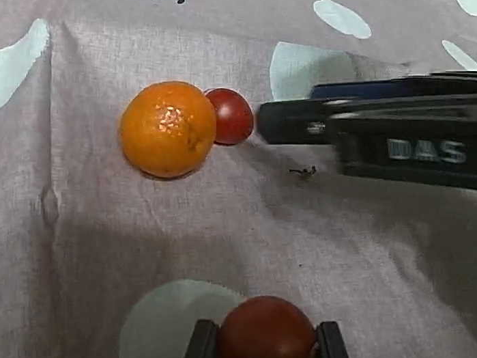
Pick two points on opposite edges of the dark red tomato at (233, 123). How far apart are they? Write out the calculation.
True size ≈ 2.8 cm
Opposite edges: (226, 88), (237, 143)
Apparent size = sqrt((237 - 226)^2 + (143 - 88)^2) = 56 px
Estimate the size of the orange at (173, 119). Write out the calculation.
True size ≈ 4.2 cm
Opposite edges: (141, 170), (194, 87)
Apparent size = sqrt((194 - 141)^2 + (170 - 87)^2) = 98 px
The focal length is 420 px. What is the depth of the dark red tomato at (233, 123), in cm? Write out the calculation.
Distance from the camera = focal length * true size / apparent size = 420 * 2.8 / 56 = 21.0 cm
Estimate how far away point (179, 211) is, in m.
0.18
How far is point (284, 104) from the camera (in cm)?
16.9
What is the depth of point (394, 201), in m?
0.24
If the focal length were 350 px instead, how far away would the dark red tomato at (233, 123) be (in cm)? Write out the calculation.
Distance from the camera = focal length * true size / apparent size = 350 * 2.8 / 56 = 17.5 cm
